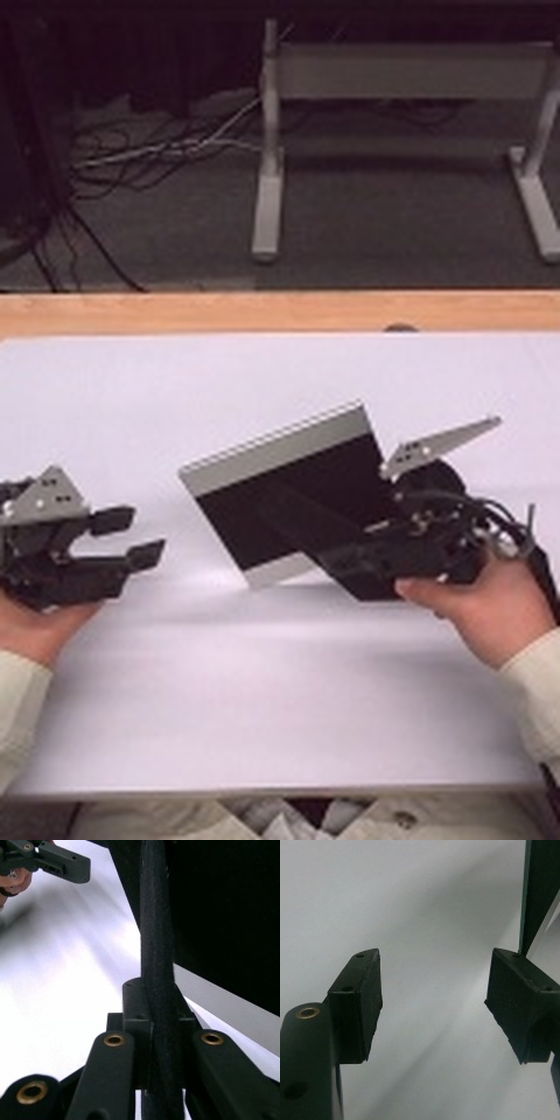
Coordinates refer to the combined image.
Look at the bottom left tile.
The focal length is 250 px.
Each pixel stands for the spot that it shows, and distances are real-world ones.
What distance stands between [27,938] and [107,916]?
4.34 inches

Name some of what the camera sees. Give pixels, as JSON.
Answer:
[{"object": "panel", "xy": [156, 957]}]

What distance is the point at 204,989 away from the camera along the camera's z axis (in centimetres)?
18.5

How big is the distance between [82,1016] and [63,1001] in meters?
0.029

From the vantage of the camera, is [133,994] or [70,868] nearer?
[133,994]

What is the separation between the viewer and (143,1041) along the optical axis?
0.076 metres

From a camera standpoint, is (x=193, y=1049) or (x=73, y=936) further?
(x=73, y=936)

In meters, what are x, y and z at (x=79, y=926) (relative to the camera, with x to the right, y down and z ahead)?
(-0.067, -0.059, 0.277)

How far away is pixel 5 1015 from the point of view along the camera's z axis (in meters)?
0.258

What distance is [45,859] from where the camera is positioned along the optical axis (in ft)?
0.649

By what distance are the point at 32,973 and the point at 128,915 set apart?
0.123 metres

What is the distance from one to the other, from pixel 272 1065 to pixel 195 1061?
0.367ft

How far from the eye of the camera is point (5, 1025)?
25.2 centimetres

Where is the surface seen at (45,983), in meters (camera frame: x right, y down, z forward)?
(-0.099, 0.003, 0.258)

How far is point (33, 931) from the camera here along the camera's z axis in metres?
0.305

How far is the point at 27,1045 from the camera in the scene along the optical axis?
0.753ft

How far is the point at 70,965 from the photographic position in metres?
0.256

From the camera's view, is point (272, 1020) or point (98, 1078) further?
point (272, 1020)
